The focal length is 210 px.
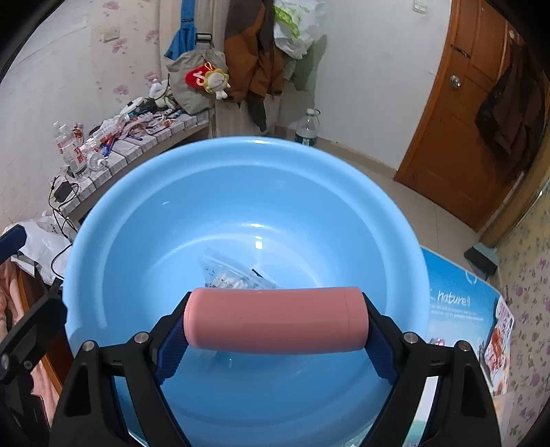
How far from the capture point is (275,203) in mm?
213

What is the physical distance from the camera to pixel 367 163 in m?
1.34

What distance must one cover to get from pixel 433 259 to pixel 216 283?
0.29 meters

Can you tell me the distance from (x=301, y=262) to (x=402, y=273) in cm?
11.0

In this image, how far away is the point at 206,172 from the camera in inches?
7.83

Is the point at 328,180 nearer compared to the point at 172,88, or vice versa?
the point at 328,180

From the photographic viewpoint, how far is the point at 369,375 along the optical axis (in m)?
0.09

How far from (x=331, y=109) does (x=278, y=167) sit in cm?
133.6

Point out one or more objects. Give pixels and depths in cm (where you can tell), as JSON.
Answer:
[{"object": "snack packet", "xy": [498, 337]}, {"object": "pink cylinder", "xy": [275, 319], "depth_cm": 8.7}, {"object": "light blue basin", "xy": [137, 213], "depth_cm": 16.3}]

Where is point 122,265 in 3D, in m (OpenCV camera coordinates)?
(-0.133, 0.025, 0.146)

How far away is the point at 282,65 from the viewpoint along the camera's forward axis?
2.429ft

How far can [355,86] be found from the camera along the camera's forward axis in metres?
1.01

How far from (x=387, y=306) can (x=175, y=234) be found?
0.668 ft

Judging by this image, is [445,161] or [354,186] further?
[445,161]

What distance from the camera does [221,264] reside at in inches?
7.78

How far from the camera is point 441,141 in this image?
92.1 centimetres

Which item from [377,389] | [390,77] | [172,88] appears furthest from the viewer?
[390,77]

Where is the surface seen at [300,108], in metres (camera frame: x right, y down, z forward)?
(0.182, -0.915, 1.301)
